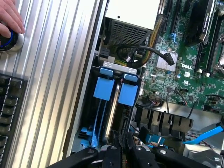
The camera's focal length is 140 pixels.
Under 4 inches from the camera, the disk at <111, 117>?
nope
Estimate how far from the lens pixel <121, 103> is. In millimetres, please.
approximately 178 millimetres
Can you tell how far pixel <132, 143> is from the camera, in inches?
approximately 4.8 inches
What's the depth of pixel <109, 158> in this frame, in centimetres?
approximately 9.1 centimetres
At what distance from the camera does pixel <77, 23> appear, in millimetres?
approximately 330 millimetres
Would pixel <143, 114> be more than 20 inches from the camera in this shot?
nope
